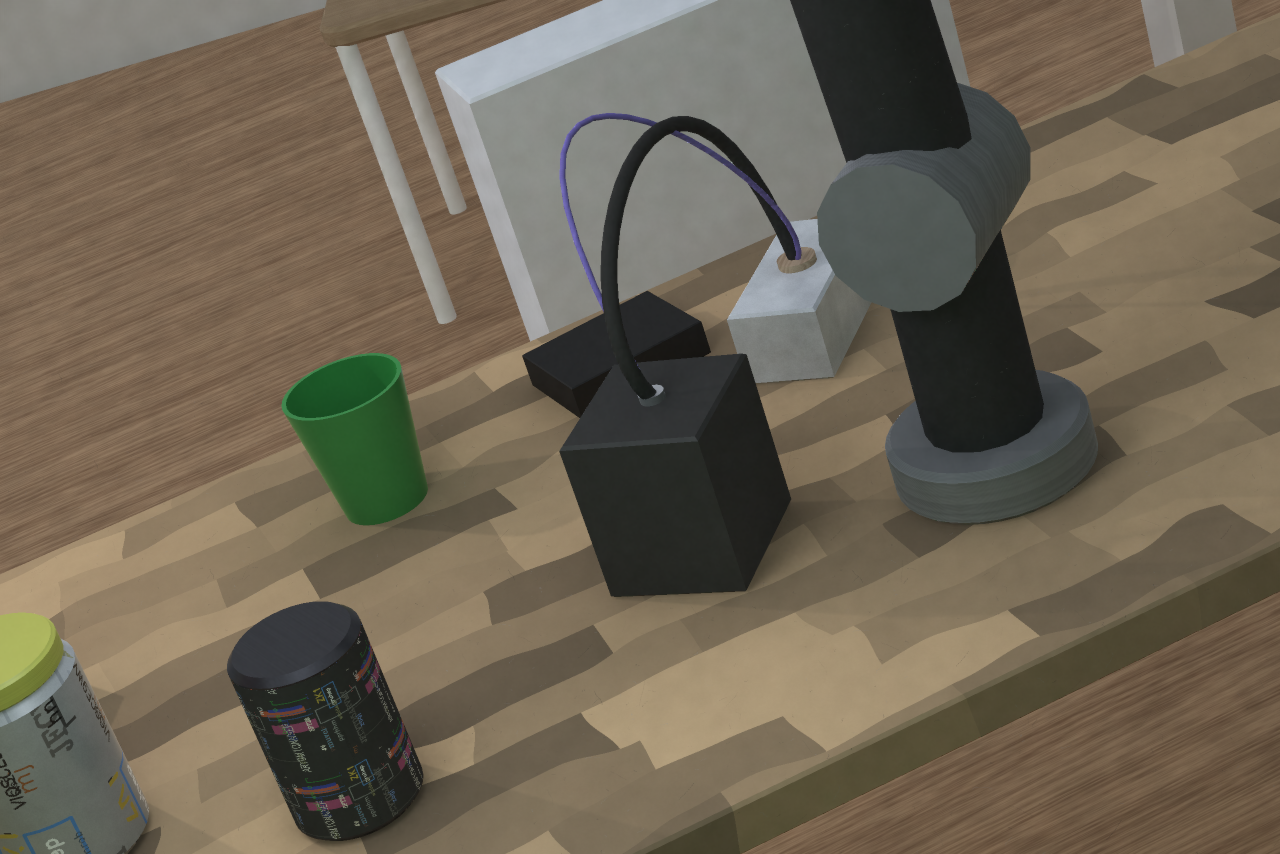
Operator: Please compute the straight-line distance between the can located at (x=326, y=720) and the cup located at (x=360, y=435). I need it in meters. A rough figure will do.
Robot: 0.3
Operator: How much length does the cup have? I need it in meters. A rough figure will do.
Robot: 0.1
Operator: the cup broader than 0.1 meters
Robot: No
Operator: Is the breadth of the can smaller than 0.03 meters?
Robot: No
Operator: Can you tell how far the cup is from the camera? I need it in meters. A rough figure will do.
Robot: 1.6
